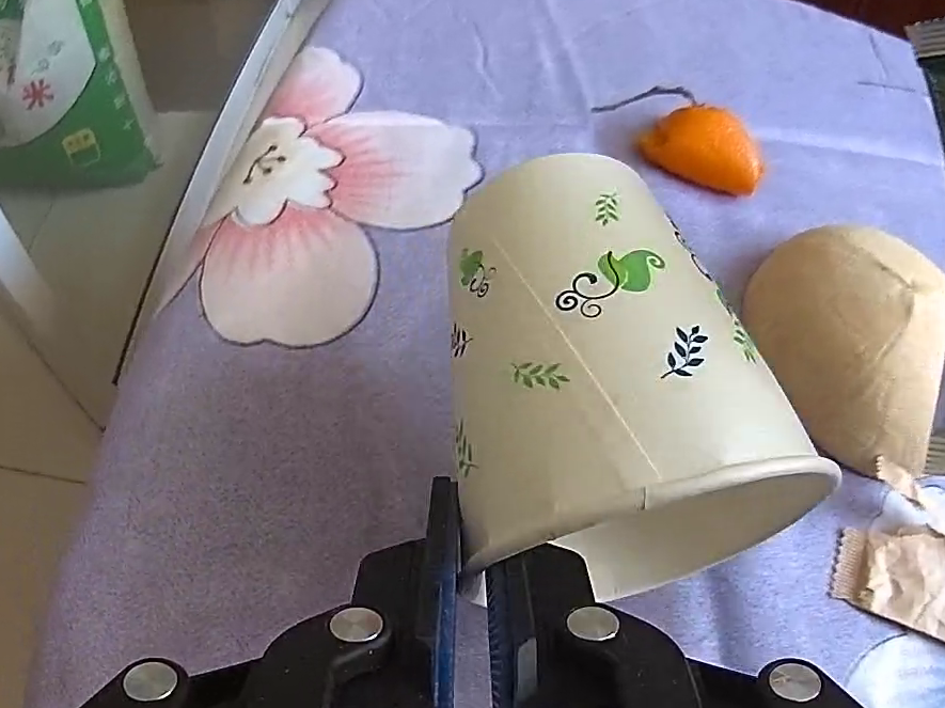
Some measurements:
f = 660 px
The white cup seen at (624, 423) — how wide is it in reality? Report lengths in cm. Digits only.
5.7
Estimate depth: the white cup seen at (624, 423). Report lengths in cm. Digits only.
9.4
